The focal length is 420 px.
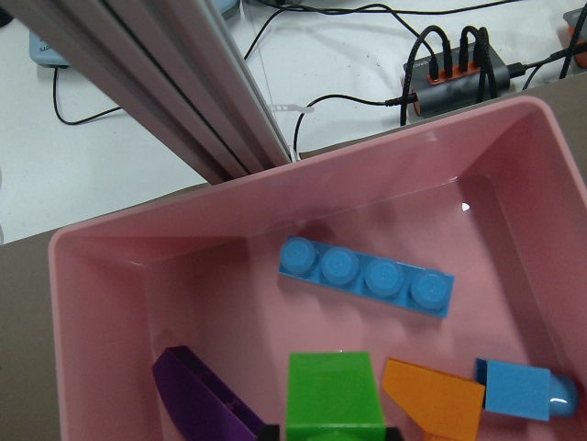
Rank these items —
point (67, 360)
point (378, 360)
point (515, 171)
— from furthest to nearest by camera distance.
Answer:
point (378, 360) > point (515, 171) > point (67, 360)

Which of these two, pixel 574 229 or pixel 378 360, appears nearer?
pixel 574 229

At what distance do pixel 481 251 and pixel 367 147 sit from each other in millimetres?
137

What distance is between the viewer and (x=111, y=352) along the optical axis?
12.16 inches

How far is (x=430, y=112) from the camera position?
1.482ft

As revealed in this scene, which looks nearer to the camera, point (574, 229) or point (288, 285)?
point (574, 229)

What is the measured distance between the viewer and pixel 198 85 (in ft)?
0.68

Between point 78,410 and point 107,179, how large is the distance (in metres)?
0.34

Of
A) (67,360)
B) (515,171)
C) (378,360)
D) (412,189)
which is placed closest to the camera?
(67,360)

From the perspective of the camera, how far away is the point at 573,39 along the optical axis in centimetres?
38.9

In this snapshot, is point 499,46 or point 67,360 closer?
point 67,360

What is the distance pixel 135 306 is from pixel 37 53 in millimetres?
432

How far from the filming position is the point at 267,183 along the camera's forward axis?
274 mm

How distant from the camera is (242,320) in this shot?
346mm

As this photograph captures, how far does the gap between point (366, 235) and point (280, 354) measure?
0.382 feet

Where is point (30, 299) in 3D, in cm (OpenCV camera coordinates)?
(-24.4, 7.5, 39.1)

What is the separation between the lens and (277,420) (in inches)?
12.66

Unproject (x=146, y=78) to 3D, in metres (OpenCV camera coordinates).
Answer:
(-0.067, -0.064, 0.192)

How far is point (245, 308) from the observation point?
0.35m

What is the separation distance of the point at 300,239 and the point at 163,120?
5.31 inches

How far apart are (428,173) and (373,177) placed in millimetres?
46

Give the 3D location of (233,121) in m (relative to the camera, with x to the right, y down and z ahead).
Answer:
(-0.036, -0.057, 0.247)

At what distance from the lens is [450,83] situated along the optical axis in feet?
1.45
